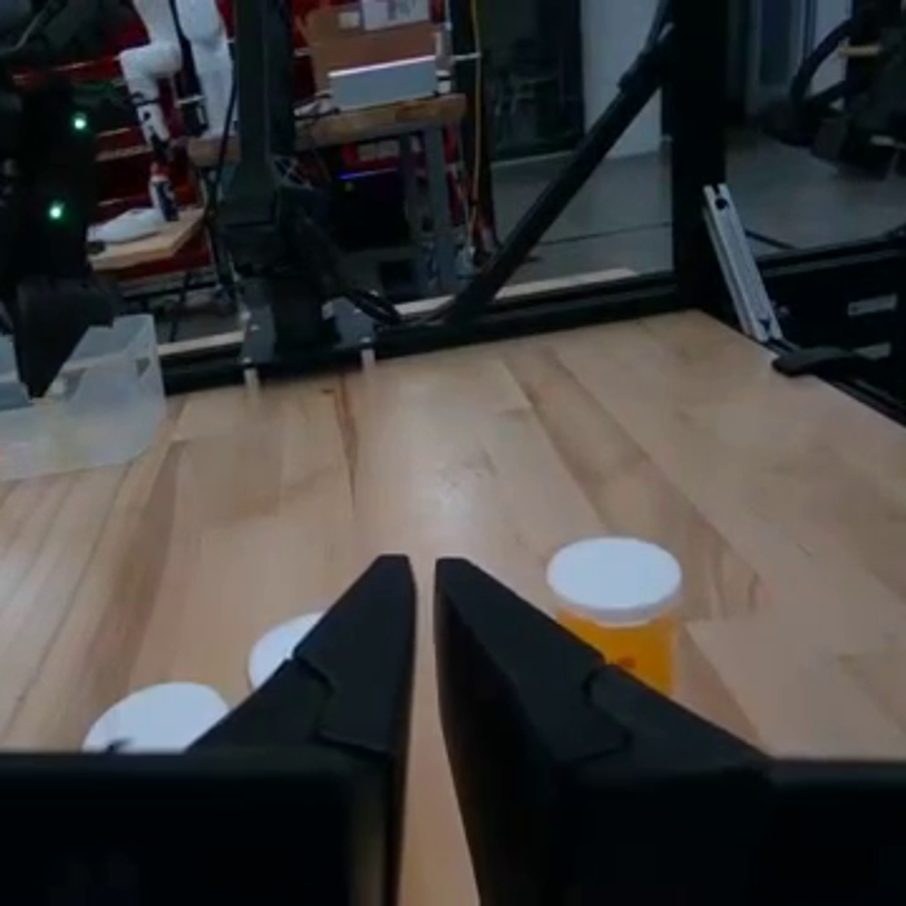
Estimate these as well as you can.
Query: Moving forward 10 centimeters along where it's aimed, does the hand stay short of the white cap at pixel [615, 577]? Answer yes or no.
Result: Yes
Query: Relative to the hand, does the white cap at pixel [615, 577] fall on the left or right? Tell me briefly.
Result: Hmm, right.
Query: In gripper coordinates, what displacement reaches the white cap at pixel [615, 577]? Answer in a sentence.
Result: Shift 7.9 centimeters to the right, 8.1 centimeters down and 16.0 centimeters forward.
